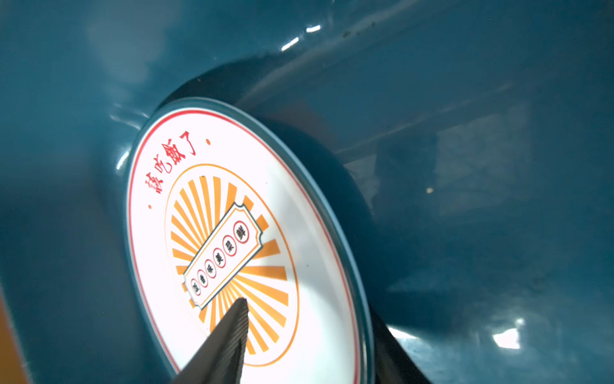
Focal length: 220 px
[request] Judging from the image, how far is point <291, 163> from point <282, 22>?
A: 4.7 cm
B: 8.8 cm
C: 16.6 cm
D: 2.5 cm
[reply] A
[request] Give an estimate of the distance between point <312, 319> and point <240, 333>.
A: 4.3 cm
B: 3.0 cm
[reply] B
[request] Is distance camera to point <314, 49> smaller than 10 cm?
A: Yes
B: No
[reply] A
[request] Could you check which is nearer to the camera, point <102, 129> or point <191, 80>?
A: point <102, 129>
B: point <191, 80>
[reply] B
